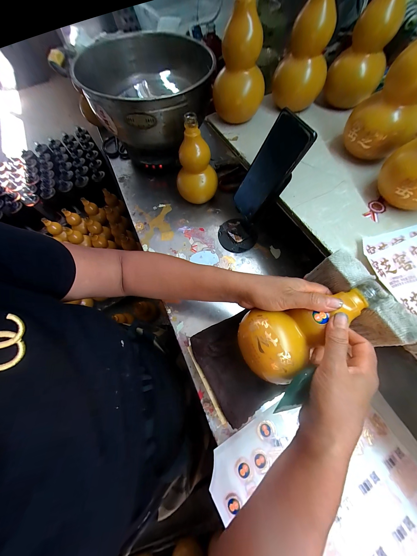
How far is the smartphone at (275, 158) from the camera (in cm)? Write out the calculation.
Edge pixels: (302, 120), (242, 215)
Actual span across the line of sight ≈ 19.4 cm
Span in pixels = √((302 - 242)² + (215 - 120)²) = 112 px
Focal length ≈ 190 px
Depth = focal length × actual span / span in pixels = 190 × 19.4 / 112 = 32.9 cm
